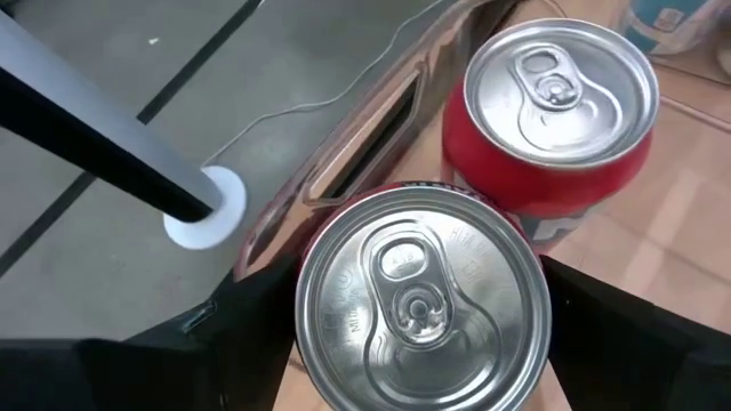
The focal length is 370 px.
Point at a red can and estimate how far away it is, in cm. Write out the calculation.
Pixel: (554, 102)
Edges: (471, 60), (629, 182)
Span in the image = √((629 - 471)² + (182 - 60)²) = 200 px
Real span ≈ 6.0 cm
Distance = focal length × real span / span in the image = 370 × 6.0 / 200 = 11.1 cm
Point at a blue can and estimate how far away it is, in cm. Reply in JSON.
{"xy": [666, 26], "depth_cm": 22.3}
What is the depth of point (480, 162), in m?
0.113
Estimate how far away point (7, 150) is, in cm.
139.6
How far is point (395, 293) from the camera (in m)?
0.081
